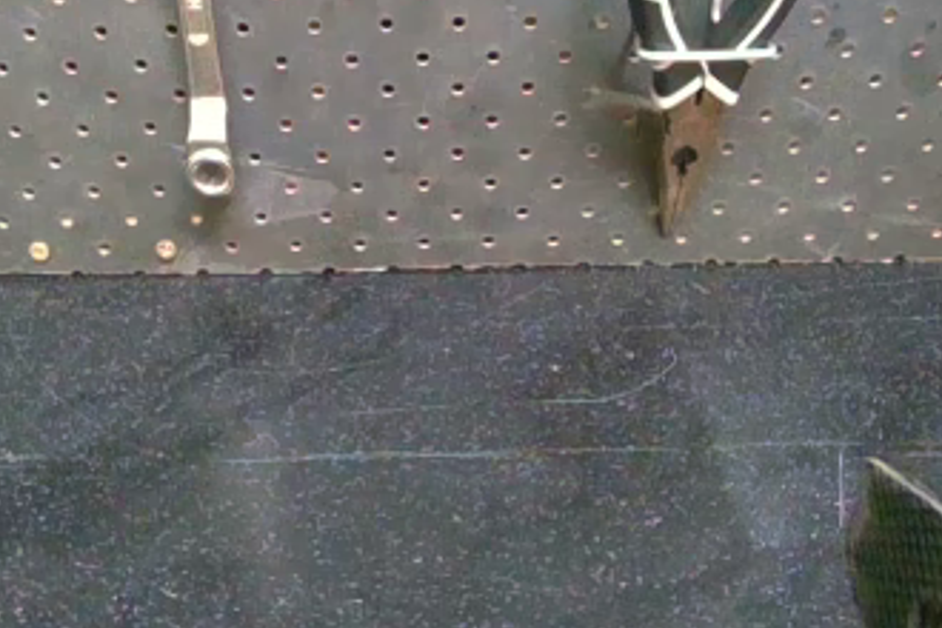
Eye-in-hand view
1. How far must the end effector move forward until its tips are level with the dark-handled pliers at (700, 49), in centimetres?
That'd be 22.3 centimetres.
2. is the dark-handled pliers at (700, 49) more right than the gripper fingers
yep
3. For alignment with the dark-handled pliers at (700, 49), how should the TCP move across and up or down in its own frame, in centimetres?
Shift 9.0 centimetres to the right and 2.2 centimetres down.
